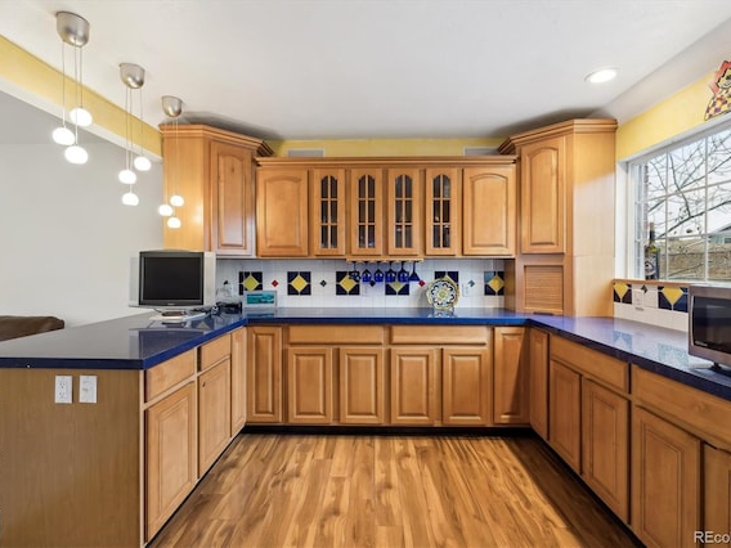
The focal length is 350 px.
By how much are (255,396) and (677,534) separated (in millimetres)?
2408

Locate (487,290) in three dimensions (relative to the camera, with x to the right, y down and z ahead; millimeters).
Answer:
(1117, 147, 3174)

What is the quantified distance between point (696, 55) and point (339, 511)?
3.00 metres

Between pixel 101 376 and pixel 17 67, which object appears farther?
pixel 17 67

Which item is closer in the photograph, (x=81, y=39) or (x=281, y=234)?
(x=81, y=39)

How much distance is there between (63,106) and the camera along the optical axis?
2009mm

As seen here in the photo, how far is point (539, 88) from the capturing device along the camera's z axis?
224cm

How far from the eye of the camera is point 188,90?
7.35 feet

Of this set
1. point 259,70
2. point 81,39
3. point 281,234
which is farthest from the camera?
point 281,234

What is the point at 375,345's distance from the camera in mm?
2617

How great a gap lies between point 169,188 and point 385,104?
1.78 meters

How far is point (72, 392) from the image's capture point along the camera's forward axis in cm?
140

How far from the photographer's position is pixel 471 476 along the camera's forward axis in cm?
209

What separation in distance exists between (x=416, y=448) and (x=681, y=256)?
2115 mm

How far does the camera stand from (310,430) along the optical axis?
2.68 meters

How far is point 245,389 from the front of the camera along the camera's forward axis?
261 centimetres

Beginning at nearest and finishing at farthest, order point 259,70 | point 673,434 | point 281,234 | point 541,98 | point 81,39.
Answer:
point 673,434
point 81,39
point 259,70
point 541,98
point 281,234

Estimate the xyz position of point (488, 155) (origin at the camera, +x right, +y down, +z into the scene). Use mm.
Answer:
(1105, -1071, 3105)

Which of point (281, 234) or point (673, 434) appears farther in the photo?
point (281, 234)

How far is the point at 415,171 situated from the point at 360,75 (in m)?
0.98

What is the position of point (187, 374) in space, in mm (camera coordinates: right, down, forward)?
(-920, 521, 1783)

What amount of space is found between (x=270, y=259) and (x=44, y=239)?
2.13m

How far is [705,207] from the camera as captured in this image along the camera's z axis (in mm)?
2008
